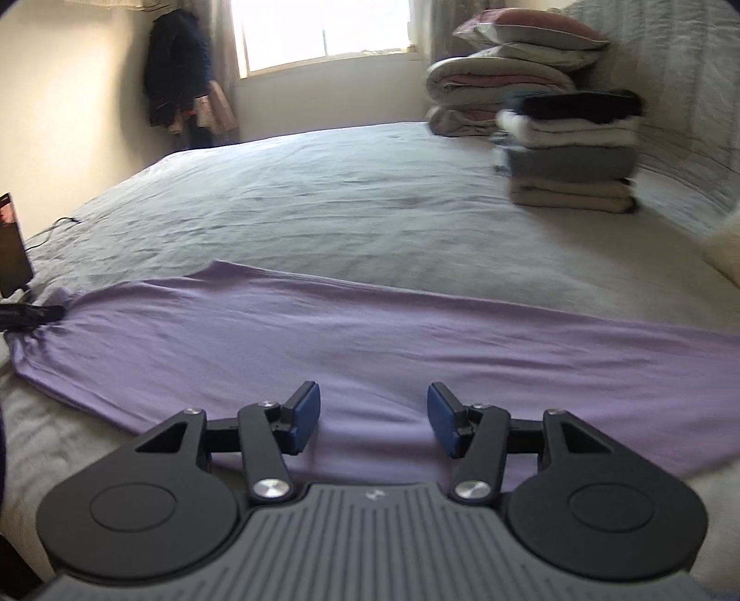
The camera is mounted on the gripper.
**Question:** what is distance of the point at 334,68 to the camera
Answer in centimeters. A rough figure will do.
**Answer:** Estimated at 211 centimeters.

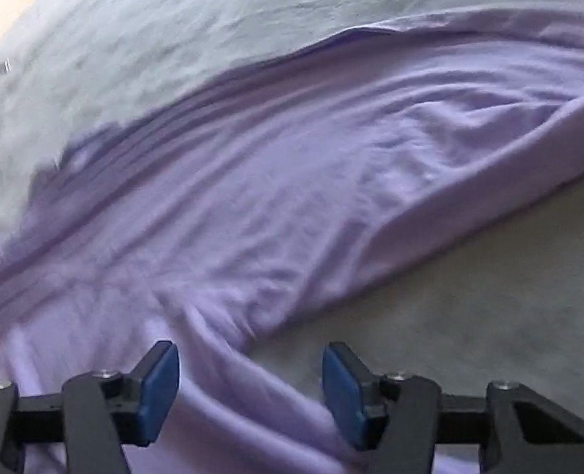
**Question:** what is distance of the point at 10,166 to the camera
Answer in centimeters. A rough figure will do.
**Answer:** Estimated at 43 centimeters.

